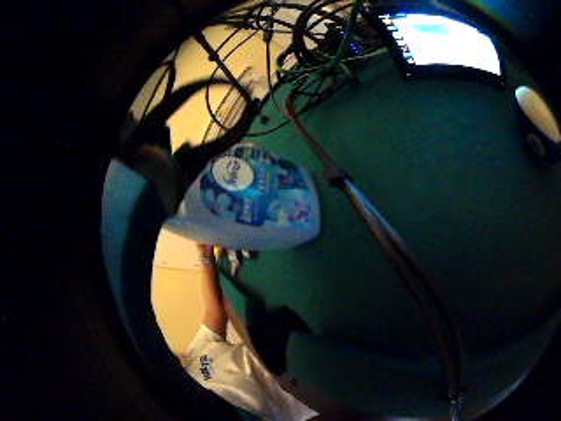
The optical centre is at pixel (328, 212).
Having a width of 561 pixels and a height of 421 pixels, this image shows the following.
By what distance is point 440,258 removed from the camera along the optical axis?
6.4cm

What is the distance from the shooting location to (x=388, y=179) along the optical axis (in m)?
0.10

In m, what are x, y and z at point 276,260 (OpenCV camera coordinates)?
(-0.072, 0.065, 0.180)

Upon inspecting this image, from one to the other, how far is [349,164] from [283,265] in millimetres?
141

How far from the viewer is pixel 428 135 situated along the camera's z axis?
3.17 inches

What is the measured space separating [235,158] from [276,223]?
56 millimetres

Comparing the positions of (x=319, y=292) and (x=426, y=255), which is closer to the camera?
(x=426, y=255)

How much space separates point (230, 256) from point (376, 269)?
0.35 meters

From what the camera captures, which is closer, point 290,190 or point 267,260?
point 290,190

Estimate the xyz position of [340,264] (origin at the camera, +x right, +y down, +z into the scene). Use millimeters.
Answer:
(10, 42, 113)

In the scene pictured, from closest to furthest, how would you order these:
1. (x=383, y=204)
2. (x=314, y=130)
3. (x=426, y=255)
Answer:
(x=426, y=255), (x=383, y=204), (x=314, y=130)

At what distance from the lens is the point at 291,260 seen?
0.16 meters

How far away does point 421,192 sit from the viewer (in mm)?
81

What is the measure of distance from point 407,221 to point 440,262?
3.4 centimetres

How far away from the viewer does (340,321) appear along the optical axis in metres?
0.10

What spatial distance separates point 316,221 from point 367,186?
0.05 metres

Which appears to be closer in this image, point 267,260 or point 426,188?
point 426,188

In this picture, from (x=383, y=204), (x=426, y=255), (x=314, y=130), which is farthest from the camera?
(x=314, y=130)

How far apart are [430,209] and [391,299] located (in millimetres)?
64

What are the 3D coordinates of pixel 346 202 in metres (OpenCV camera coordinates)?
(0.015, -0.008, 0.122)

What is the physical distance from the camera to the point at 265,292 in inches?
7.41

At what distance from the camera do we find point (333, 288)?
0.367 feet

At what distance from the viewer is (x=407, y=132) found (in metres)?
0.09
